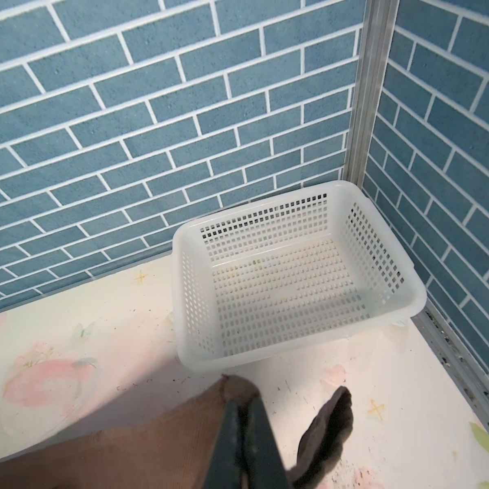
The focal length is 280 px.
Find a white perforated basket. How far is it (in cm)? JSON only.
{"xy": [293, 269], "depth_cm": 54.9}
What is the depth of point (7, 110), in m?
0.381
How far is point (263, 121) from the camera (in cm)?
49.2
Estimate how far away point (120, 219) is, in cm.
56.3
